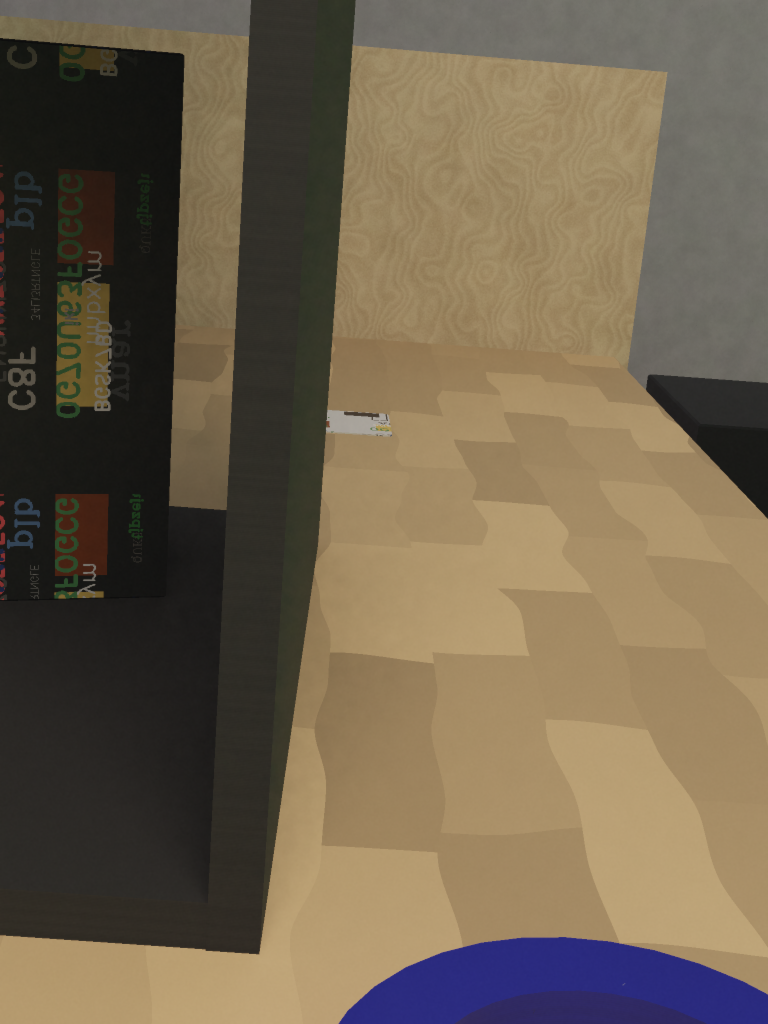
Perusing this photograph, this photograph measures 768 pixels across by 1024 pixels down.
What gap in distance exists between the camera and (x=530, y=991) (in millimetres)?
290

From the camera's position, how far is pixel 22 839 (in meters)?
0.350

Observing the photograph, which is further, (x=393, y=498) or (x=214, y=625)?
(x=393, y=498)

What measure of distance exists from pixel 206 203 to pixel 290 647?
761mm

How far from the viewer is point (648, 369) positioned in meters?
3.951

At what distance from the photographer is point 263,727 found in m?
0.316

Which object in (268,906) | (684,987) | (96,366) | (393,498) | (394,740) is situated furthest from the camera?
(393,498)

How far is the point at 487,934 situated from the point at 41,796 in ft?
0.405

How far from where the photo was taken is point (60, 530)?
1.624 feet

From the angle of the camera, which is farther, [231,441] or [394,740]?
[394,740]

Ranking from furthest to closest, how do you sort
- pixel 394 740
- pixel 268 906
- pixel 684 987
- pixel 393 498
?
pixel 393 498 → pixel 394 740 → pixel 268 906 → pixel 684 987

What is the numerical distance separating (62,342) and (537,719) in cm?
20.7

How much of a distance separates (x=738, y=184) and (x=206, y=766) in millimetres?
3600

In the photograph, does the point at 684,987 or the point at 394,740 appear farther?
the point at 394,740

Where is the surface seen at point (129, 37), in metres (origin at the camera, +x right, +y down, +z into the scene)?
(-0.192, -0.358, 1.045)

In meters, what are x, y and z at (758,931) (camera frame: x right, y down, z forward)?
(0.097, 0.109, 0.360)

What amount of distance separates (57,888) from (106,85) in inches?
10.23

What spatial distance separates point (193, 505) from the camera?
0.665 meters

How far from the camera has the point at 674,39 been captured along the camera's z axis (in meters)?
3.706

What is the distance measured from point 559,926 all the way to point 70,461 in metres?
0.239

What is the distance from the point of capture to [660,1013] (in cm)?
28.9

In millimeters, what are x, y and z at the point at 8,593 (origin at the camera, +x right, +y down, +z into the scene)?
(-135, 29, 497)

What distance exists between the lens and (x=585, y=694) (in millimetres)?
493
